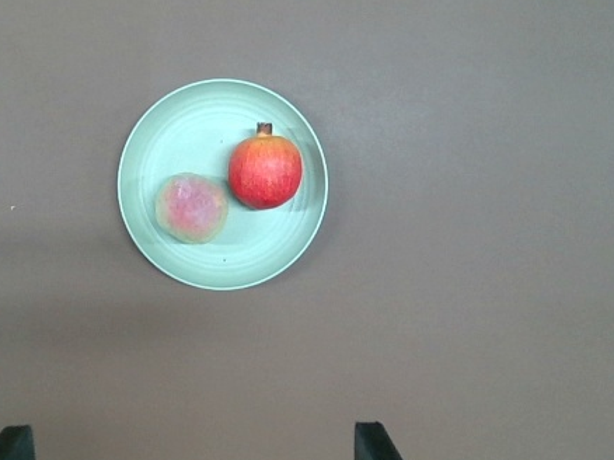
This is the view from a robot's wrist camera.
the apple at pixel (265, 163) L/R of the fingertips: right
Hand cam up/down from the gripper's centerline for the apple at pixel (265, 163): up
